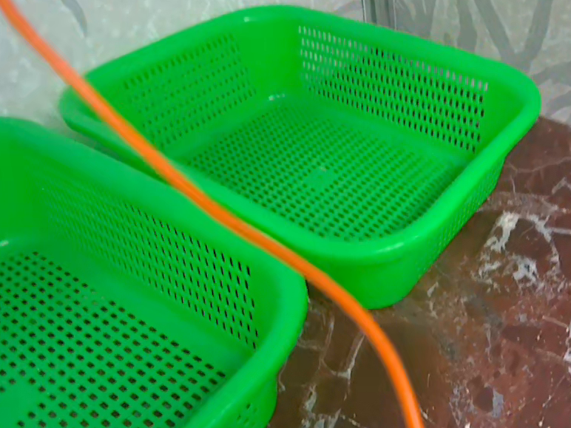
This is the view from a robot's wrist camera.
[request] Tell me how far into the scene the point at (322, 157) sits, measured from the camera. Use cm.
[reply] about 53.3 cm
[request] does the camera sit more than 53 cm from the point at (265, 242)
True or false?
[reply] false
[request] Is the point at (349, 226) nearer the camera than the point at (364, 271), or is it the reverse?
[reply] the point at (364, 271)
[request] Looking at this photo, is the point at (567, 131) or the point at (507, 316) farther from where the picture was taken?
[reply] the point at (567, 131)
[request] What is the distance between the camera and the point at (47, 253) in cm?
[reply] about 50.5 cm
